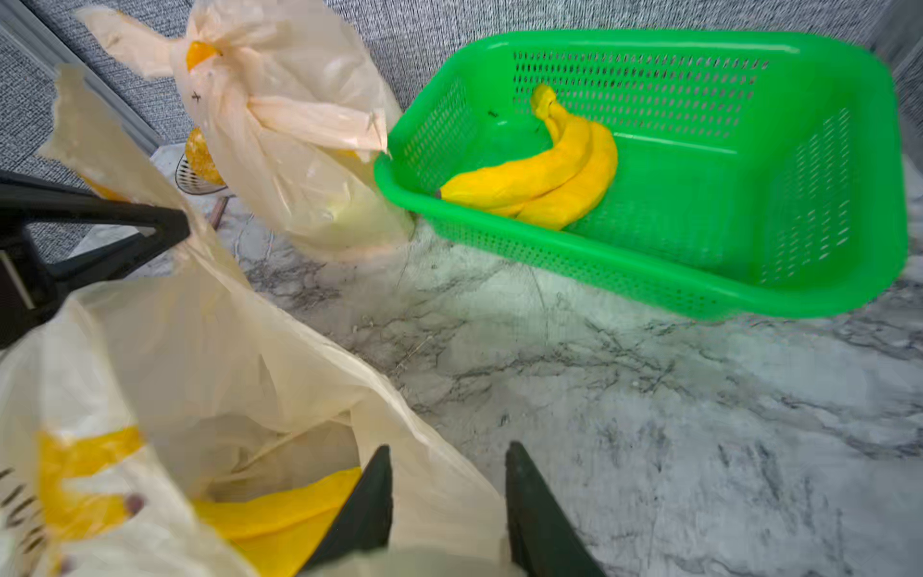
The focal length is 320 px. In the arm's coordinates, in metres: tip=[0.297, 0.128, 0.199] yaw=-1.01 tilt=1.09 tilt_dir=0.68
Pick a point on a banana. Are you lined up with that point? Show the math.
Banana: at (495, 187)
Spot straight below the gripper: (507, 500)
Error right in the picture ≈ 0.018 m (as if seen from straight overhead; perspective puts the point's pixel left of the landing spot)
Error up in the picture ≈ 0.222 m
Picture right, in the arm's axes = (cos(yaw), sin(yaw)) = (cos(-1.01), sin(-1.01)) = (0.532, -0.847)
Picture up, in the arm's axes = (-sin(yaw), cos(yaw)) = (0.847, 0.532)
Move = error right × picture right + error up × picture up = 0.018 × (0.532, -0.847) + 0.222 × (0.847, 0.532) = (0.198, 0.103) m
New position = tip + move = (0.297, 0.128) + (0.198, 0.103) = (0.495, 0.231) m
Distance to move = √(0.198² + 0.103²) = 0.223 m
Lined up (within 0.02 m)? 0.223 ≥ 0.02, so no
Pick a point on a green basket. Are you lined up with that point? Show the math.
Green basket: at (751, 213)
Spot straight below the gripper: (507, 500)
Error right in the picture ≈ 0.256 m
Error up in the picture ≈ 0.217 m
Picture right, in the arm's axes = (cos(yaw), sin(yaw)) = (cos(-1.01), sin(-1.01)) = (0.532, -0.847)
Picture up, in the arm's axes = (-sin(yaw), cos(yaw)) = (0.847, 0.532)
Move = error right × picture right + error up × picture up = 0.256 × (0.532, -0.847) + 0.217 × (0.847, 0.532) = (0.320, -0.101) m
New position = tip + move = (0.297, 0.128) + (0.320, -0.101) = (0.617, 0.027) m
Distance to move = √(0.320² + (-0.101)²) = 0.336 m
Lined up (within 0.02 m)? 0.336 ≥ 0.02, so no
